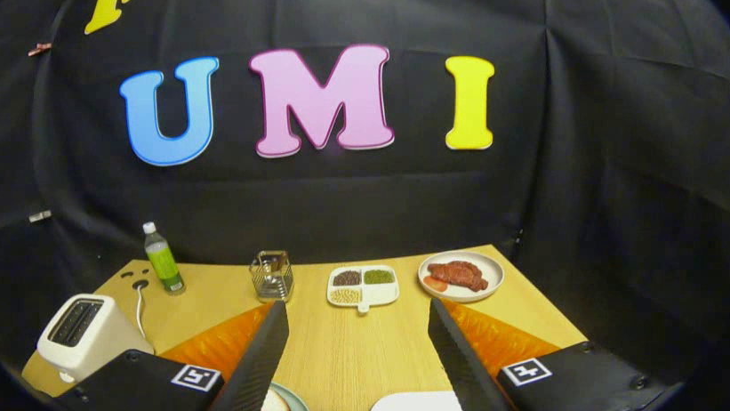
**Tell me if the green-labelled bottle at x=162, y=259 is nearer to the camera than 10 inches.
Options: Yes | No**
No

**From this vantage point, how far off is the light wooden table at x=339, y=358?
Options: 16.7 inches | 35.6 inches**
16.7 inches

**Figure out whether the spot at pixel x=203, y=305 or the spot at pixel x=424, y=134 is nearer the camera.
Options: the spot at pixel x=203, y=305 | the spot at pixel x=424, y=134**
the spot at pixel x=203, y=305

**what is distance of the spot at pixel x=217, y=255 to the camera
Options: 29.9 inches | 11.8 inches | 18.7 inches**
29.9 inches

